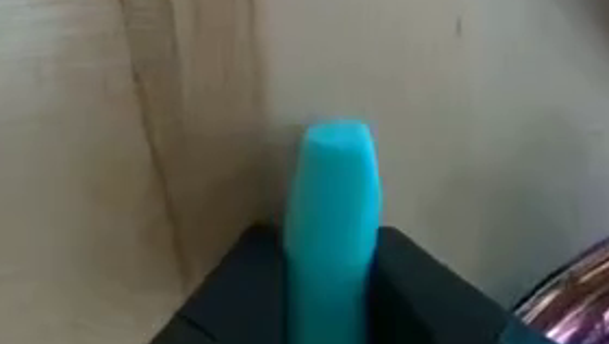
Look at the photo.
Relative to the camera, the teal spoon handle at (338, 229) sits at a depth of 3.5 inches.
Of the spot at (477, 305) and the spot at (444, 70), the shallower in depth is the spot at (477, 305).
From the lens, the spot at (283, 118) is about 4.1 inches away.
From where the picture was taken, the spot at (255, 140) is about 4.1 inches away.
